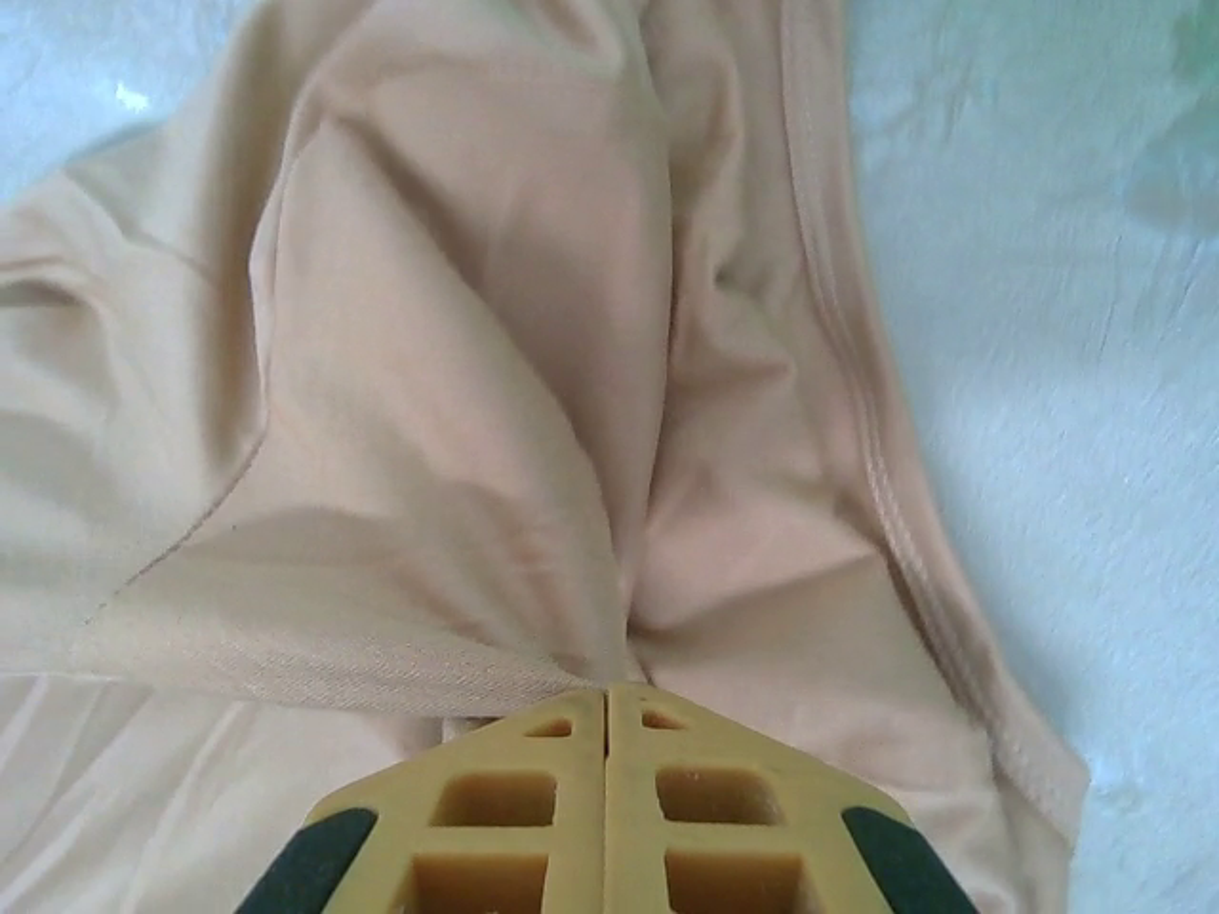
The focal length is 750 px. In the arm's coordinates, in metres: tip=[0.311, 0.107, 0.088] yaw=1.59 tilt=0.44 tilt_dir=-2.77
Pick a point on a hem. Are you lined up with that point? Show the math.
Hem: at (852, 381)
Going straight down, the gripper lands at: (662, 593)
Offset right in the image ≈ 0.040 m
Offset up in the image ≈ 0.044 m
Image right, in the arm's axes = (cos(yaw), sin(yaw)) = (cos(1.59), sin(1.59)) = (-0.019, 1.000)
Image up, in the arm's axes = (-sin(yaw), cos(yaw)) = (-1.000, -0.019)
Move = offset right * image right + offset up * image up = 0.040 * (-0.019, 1.000) + 0.044 * (-1.000, -0.019) = (-0.045, 0.039) m
Goal = tip + move = (0.311, 0.107) + (-0.045, 0.039) = (0.266, 0.146) m
Distance to move = sqrt((-0.045)^2 + 0.039^2) = 0.060 m
Lined up (within 0.02 m)? 0.060 >= 0.02, so no
